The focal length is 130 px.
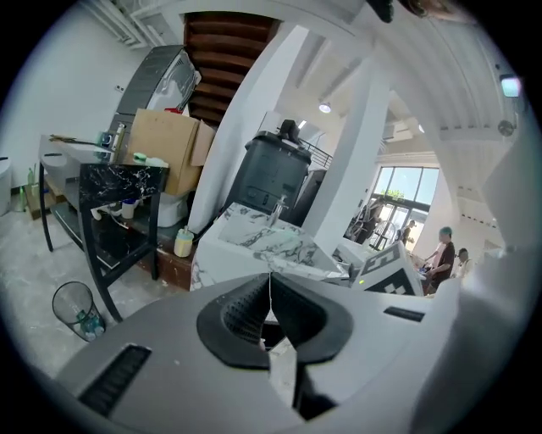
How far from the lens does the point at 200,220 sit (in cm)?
90.3

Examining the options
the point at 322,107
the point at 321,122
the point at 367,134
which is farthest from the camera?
the point at 321,122

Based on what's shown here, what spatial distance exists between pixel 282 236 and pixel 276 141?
2.239ft

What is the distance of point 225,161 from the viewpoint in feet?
3.105

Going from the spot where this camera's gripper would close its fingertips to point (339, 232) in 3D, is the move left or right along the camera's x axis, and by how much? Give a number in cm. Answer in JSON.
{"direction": "right", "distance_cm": 46.7}

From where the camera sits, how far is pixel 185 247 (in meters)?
0.752

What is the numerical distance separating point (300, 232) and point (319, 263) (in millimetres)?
255

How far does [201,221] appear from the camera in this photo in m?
0.923

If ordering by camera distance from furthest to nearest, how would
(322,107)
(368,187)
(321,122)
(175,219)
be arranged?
(368,187) > (321,122) > (322,107) > (175,219)

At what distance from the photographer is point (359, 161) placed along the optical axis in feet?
2.249

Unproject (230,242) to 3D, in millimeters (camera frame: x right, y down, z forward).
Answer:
(-192, 145, 618)

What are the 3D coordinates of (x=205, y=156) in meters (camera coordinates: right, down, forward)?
(-0.435, -0.389, 0.780)

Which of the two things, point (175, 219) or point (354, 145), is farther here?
point (175, 219)

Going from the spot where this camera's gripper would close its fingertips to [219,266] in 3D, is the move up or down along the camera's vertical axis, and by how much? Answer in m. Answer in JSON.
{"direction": "down", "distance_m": 0.065}

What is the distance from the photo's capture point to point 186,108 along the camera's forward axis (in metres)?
1.747

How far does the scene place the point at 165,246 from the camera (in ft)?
2.503

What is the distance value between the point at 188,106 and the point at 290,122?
230.8cm

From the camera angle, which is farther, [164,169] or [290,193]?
[290,193]

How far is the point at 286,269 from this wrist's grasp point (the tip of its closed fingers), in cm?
18.7

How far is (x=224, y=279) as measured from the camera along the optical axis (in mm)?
270

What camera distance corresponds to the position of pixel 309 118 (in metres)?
4.720

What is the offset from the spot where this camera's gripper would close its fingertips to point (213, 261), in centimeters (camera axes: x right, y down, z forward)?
(-12.8, 5.2, 14.7)

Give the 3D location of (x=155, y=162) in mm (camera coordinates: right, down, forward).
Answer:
(-600, -269, 516)

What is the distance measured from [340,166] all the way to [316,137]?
6.220 m

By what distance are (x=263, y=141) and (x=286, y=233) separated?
0.706 metres

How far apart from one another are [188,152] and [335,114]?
669.9 cm

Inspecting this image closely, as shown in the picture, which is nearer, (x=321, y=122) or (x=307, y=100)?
(x=307, y=100)
